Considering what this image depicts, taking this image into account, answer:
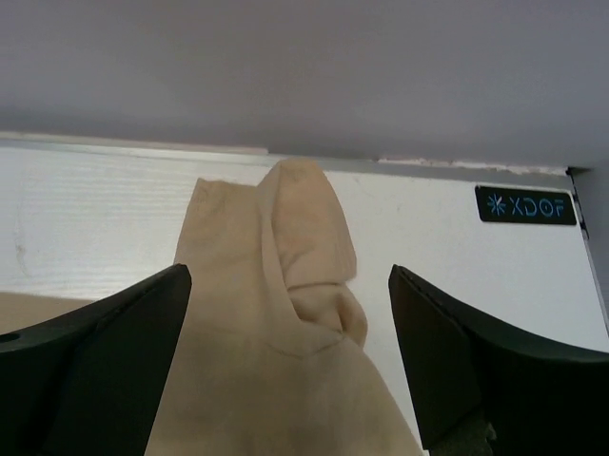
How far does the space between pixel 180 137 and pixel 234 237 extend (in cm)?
8.2

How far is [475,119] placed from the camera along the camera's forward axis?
27.0cm

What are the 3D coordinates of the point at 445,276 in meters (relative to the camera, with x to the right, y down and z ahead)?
(0.112, 0.034, 0.294)

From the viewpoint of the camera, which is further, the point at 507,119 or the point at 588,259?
the point at 588,259

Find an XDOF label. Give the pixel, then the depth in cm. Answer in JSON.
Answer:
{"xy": [525, 205], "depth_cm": 33.8}

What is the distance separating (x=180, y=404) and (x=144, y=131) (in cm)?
17.8

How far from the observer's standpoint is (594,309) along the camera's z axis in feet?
1.074

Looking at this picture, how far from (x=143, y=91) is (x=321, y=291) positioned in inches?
6.61

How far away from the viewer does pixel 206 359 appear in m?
0.229

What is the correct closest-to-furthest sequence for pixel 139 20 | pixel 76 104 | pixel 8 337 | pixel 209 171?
1. pixel 8 337
2. pixel 139 20
3. pixel 76 104
4. pixel 209 171

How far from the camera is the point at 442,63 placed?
0.678 ft

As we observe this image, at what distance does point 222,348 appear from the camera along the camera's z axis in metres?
0.233

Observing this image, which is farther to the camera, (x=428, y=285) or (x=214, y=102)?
(x=214, y=102)

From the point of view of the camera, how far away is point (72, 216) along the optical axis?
232 millimetres

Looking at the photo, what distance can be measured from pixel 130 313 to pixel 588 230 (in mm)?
435

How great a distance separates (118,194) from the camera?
0.244 metres

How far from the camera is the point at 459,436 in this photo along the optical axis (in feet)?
0.283

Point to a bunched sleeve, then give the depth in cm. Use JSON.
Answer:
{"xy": [285, 285], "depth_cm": 25.7}

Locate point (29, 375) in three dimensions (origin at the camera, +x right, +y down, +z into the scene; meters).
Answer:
(-0.048, 0.025, 0.064)
